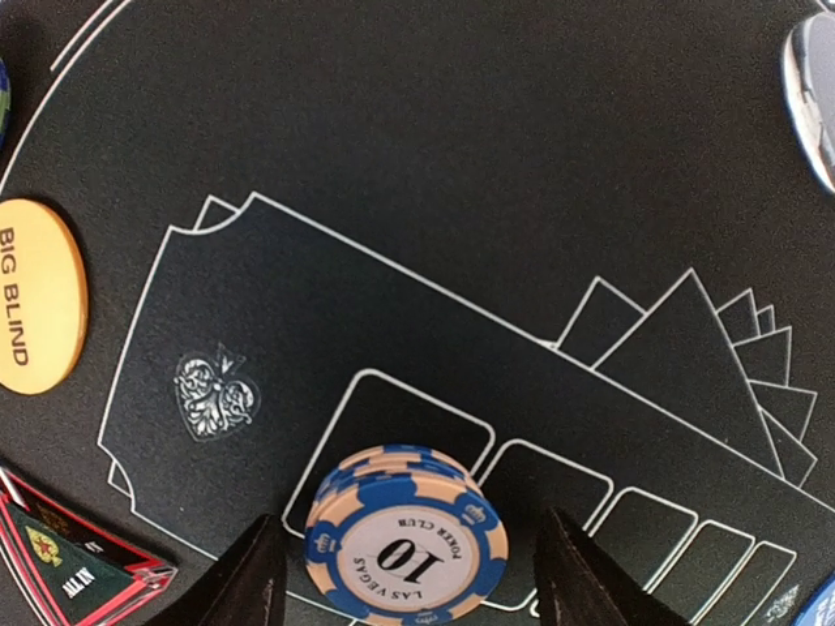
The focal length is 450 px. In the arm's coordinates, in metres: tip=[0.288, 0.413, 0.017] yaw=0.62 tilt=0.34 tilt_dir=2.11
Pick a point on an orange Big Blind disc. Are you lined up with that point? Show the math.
Orange Big Blind disc: pixel (37, 296)
Where the gripper would land: (411, 538)
Offset right in the picture: about -0.088 m
Offset up in the picture: about 0.057 m
Picture right, in the arm's axes = (cos(yaw), sin(yaw)) = (cos(0.62), sin(0.62)) = (0.814, 0.581)
Picture up, in the arm's axes = (-sin(yaw), cos(yaw)) = (-0.581, 0.814)
Move = offset right * picture right + offset up * picture up = -0.088 * (0.814, 0.581) + 0.057 * (-0.581, 0.814) = (-0.105, -0.005) m
Goal = tip + move = (0.288, 0.413) + (-0.105, -0.005) = (0.183, 0.408) m
Distance to move = sqrt((-0.105)^2 + (-0.005)^2) = 0.105 m
Lined up (within 0.02 m)? 0.105 >= 0.02, so no
